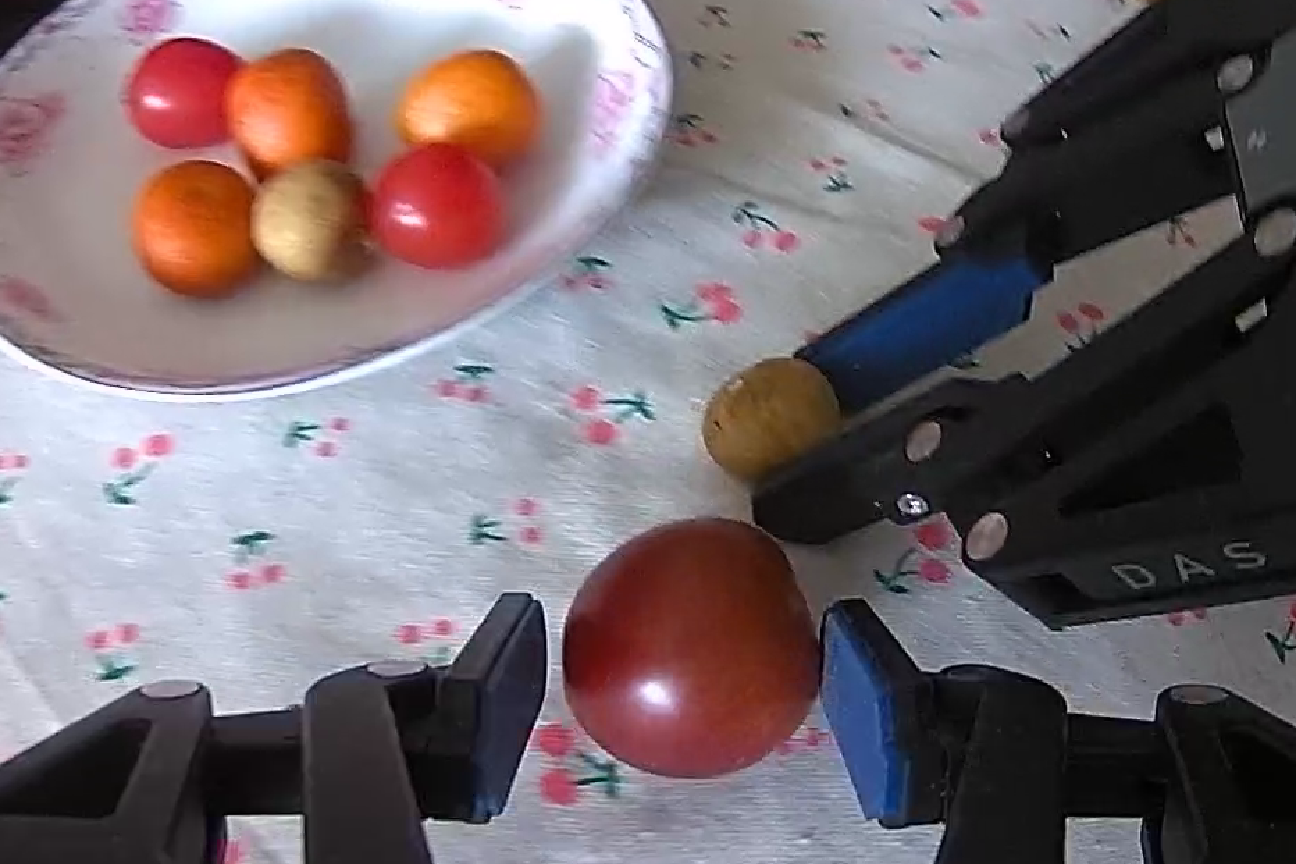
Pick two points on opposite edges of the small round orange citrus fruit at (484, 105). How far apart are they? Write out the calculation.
Actual span ≈ 3.2 cm
Edge pixels: (408, 86), (540, 120)
Span in pixels = √((540 − 408)² + (120 − 86)²) = 136 px
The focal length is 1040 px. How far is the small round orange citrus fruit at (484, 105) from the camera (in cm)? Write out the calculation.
Depth = focal length × actual span / span in pixels = 1040 × 3.2 / 136 = 24.5 cm
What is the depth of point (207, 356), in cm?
20.6
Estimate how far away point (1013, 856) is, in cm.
6.9
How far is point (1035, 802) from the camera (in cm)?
7.6
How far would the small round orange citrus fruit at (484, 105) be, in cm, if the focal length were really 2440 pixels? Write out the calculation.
Depth = focal length × actual span / span in pixels = 2440 × 3.2 / 136 = 57.4 cm
